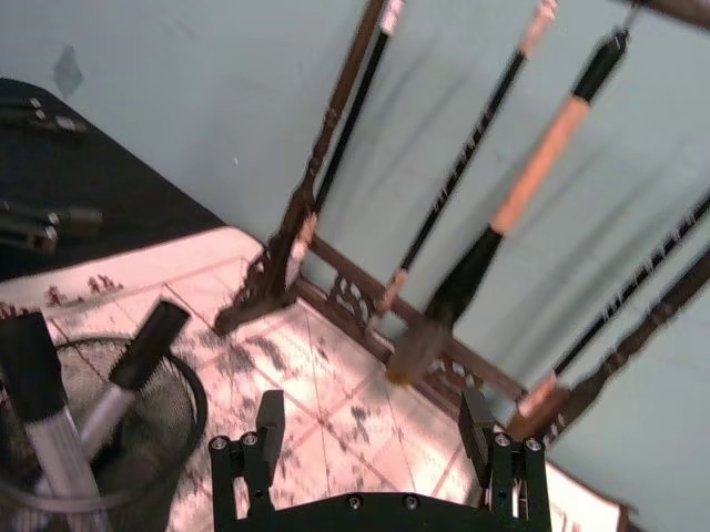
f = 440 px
Determine whether the spot at pixel (x=561, y=360) or the holder located at (x=166, y=381) is closer to the camera. Tell me briefly.
The holder located at (x=166, y=381).
Distance of the spot at pixel (x=104, y=244) from the lens? In centimeters, please. Answer in a sentence.
It's 42.3 cm away.
Compute the depth of the spot at pixel (x=545, y=249) in camera coordinates. In centimeters, please. Answer in a sentence.
The spot at pixel (x=545, y=249) sits about 37.7 cm away.
Going by depth from the camera, is the spot at pixel (x=687, y=101) the nearer one relative to the spot at pixel (x=614, y=45)?
nope
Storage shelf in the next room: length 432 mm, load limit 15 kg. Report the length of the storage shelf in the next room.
The storage shelf is 432 mm long.
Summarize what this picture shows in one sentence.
A black gripper points toward a dark carved rack with hanging brushes on a patterned surface, with a mesh container holding marker-like items at the lower left and a pale wall behind.
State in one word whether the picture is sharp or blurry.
Blurry
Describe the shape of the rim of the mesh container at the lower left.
The rim is round.
